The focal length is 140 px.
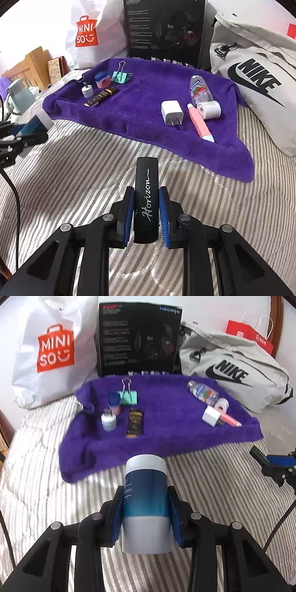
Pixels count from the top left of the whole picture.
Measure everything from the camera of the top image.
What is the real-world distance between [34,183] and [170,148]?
22.4 cm

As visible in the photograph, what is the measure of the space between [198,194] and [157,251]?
0.268 ft

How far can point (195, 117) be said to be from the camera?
0.205m

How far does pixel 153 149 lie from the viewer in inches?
7.62

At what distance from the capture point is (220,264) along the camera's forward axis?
46 millimetres

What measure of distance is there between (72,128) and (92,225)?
0.694 ft

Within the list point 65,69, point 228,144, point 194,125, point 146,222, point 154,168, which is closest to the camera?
point 146,222

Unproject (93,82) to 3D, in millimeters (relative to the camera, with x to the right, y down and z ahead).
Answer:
(-133, -162, 299)

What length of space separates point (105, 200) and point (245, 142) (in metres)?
0.230

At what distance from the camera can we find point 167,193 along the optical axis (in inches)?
4.17

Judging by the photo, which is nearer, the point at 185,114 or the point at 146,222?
the point at 146,222

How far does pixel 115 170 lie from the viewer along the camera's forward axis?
179 millimetres

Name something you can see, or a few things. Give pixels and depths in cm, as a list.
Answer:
- white charger block (172,113): 19.3 cm
- pink pen-like stick (200,122): 19.8 cm
- black-and-gold tube (101,97): 25.2 cm
- small white plug adapter (86,90): 25.7 cm
- teal binder clip (121,76): 28.6 cm
- white roll (209,110): 19.8 cm

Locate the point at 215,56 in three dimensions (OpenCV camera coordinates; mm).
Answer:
(164, -223, 257)

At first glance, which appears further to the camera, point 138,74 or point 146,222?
point 138,74

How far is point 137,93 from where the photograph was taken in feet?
0.870

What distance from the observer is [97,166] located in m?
0.183

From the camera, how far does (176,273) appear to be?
10.1 centimetres
